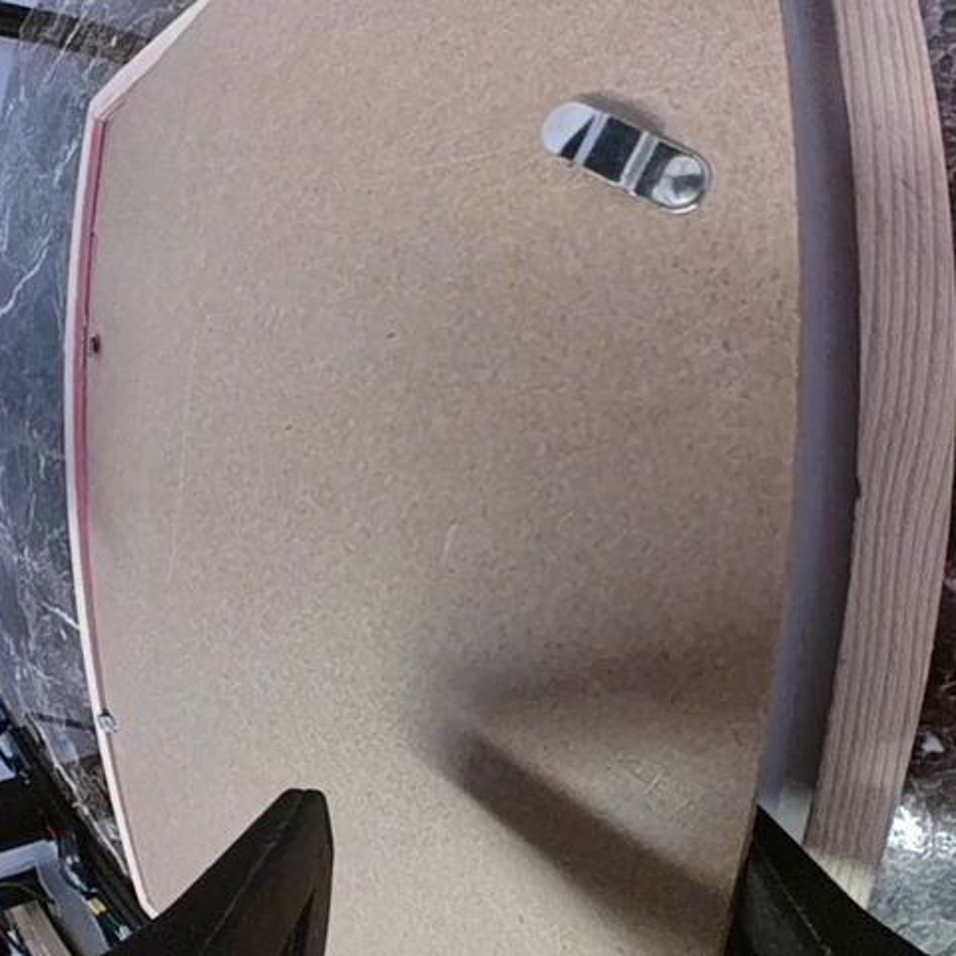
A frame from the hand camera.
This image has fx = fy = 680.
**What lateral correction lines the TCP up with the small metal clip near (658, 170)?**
24 millimetres to the right

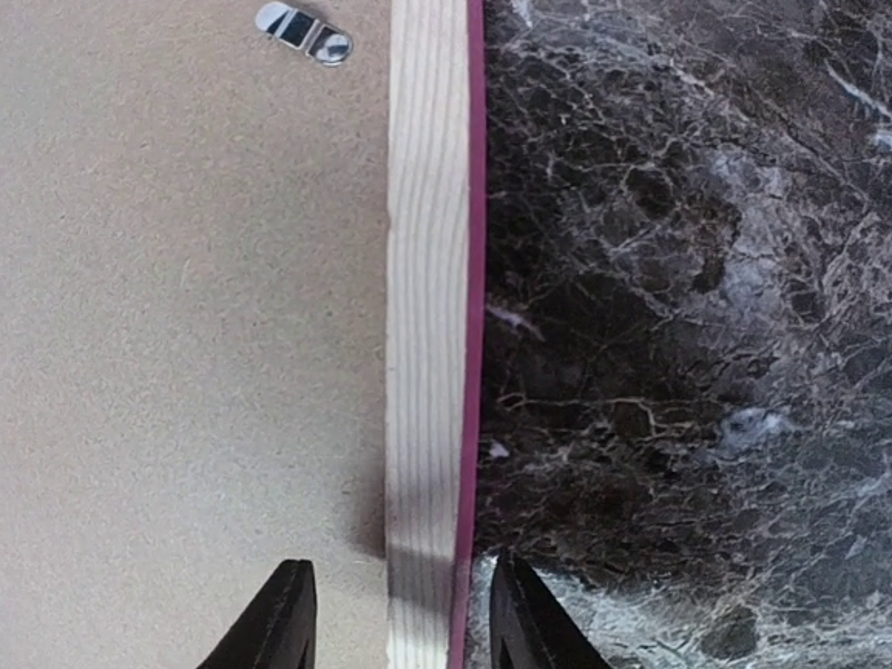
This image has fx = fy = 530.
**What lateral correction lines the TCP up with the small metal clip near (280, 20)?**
27 millimetres to the left

